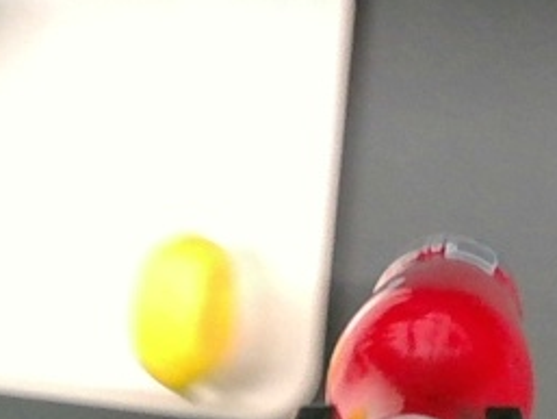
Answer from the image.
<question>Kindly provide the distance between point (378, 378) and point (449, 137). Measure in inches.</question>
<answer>About 11.5 inches apart.</answer>
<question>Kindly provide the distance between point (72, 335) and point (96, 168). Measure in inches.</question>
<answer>About 3.7 inches apart.</answer>
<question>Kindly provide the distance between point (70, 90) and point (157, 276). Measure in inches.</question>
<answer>About 5.3 inches apart.</answer>
